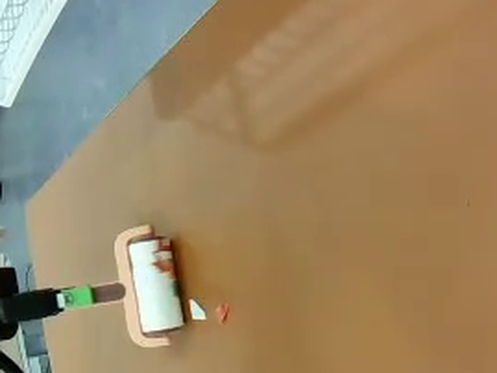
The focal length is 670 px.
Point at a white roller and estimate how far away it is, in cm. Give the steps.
Location: (150, 255)
Opposite edges: (148, 241), (163, 330)
Span in the image = sqrt((163 - 148)^2 + (330 - 241)^2) = 90 px
Actual span: about 10.3 cm
Distance from the camera = focal length * actual span / span in the image = 670 * 10.3 / 90 = 76.7 cm
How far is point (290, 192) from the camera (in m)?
0.595
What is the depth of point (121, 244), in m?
0.779
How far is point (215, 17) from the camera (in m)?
0.681
